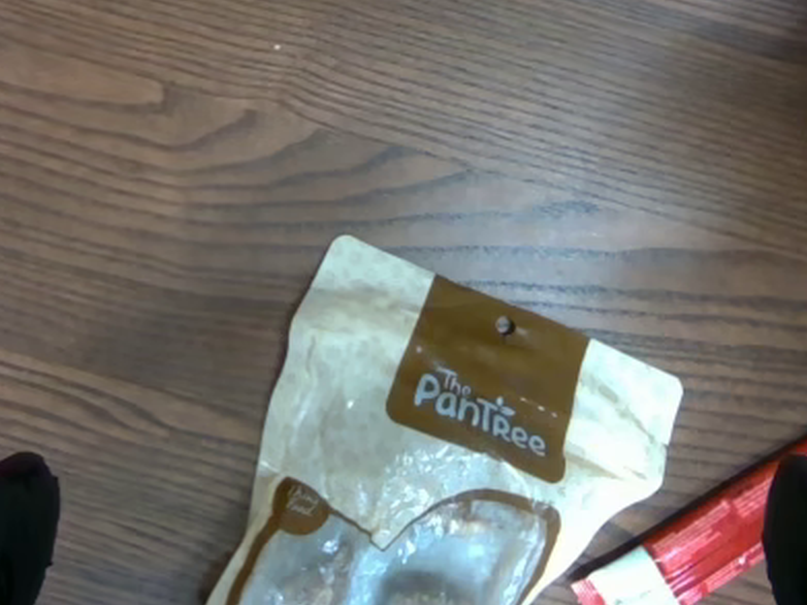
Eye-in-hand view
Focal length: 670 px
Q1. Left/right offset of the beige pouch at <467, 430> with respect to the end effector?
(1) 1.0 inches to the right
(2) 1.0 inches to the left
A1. 1

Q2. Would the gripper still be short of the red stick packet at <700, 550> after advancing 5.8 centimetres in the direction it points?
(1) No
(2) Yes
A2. 2

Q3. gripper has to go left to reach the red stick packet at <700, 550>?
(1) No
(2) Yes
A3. 1

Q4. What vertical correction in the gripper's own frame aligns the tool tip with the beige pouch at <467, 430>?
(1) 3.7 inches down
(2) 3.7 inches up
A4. 1

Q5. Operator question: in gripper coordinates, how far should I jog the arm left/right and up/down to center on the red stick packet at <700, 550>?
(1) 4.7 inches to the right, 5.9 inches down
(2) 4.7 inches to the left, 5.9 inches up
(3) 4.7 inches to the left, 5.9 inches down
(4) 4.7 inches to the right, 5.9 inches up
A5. 1

